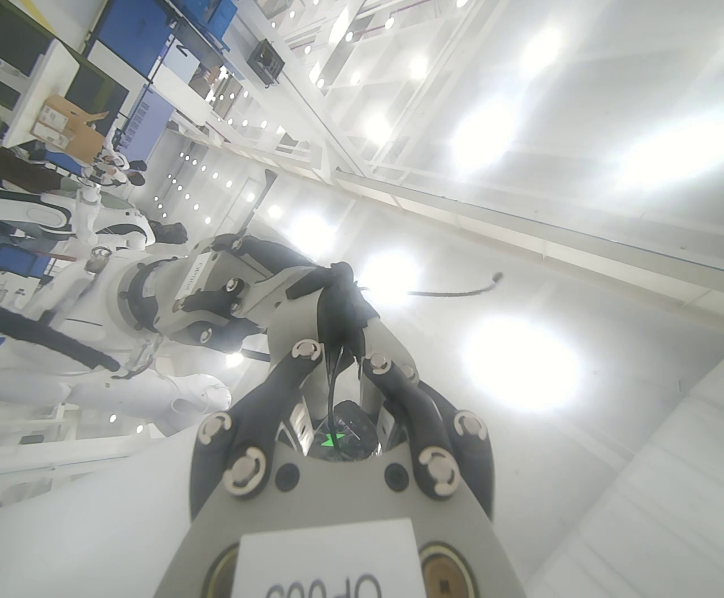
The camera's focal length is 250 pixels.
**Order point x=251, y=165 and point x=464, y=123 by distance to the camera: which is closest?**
point x=464, y=123

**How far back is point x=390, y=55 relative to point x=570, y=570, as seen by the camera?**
2.09 m

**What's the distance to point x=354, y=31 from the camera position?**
5.99 m

